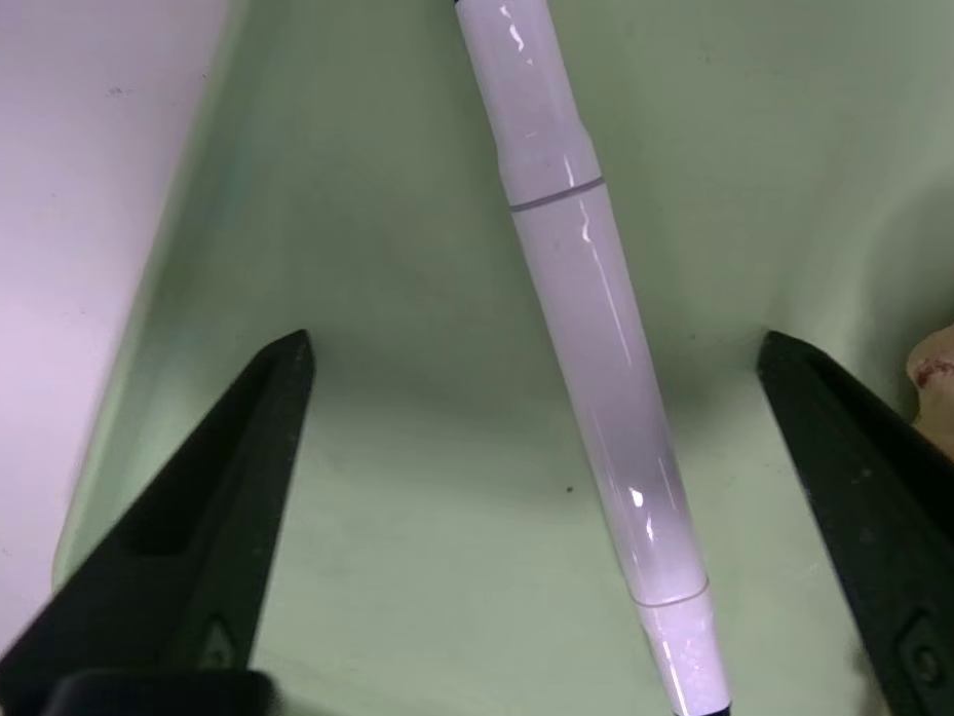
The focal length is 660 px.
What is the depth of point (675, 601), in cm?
12.9
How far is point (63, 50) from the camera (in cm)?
11.6
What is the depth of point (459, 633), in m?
0.151
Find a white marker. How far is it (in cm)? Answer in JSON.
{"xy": [557, 191], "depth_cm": 10.9}
